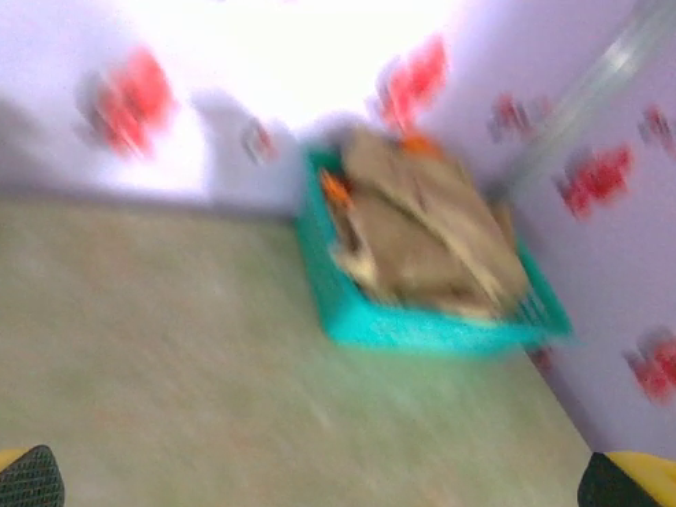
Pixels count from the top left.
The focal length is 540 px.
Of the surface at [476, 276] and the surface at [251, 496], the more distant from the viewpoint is the surface at [476, 276].
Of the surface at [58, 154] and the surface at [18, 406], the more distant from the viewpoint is the surface at [58, 154].
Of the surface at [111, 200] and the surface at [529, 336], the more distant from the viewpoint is the surface at [529, 336].
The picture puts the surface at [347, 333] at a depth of 60 centimetres.
